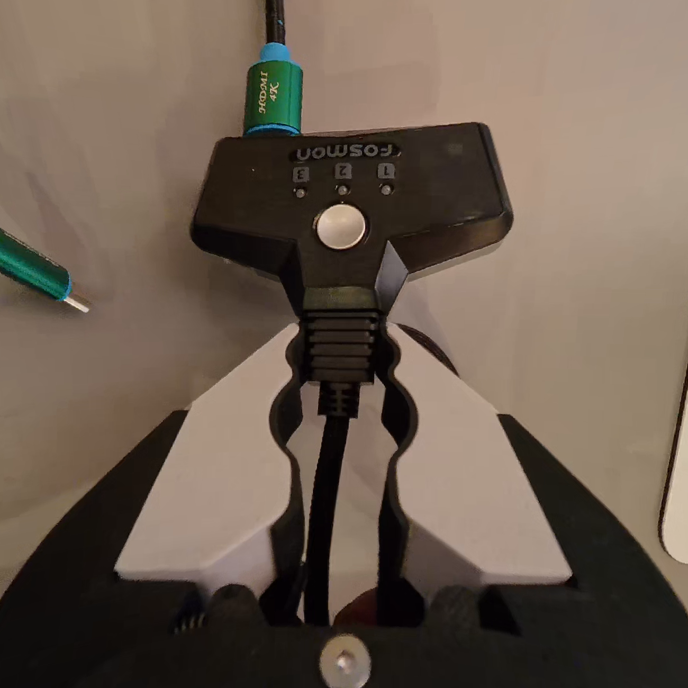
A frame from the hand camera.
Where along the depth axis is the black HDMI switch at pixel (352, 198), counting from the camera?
13.0 centimeters.
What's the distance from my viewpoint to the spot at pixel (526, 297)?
21.6 centimeters.
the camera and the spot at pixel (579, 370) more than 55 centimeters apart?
Nope.
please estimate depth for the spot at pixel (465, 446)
8.5 centimeters.
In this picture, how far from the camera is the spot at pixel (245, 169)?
13.7 centimeters.
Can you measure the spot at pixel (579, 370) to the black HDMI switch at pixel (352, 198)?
17.0 centimeters.
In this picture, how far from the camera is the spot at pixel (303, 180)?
13.3 centimeters.
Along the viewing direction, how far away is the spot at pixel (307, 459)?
19.1 centimeters.
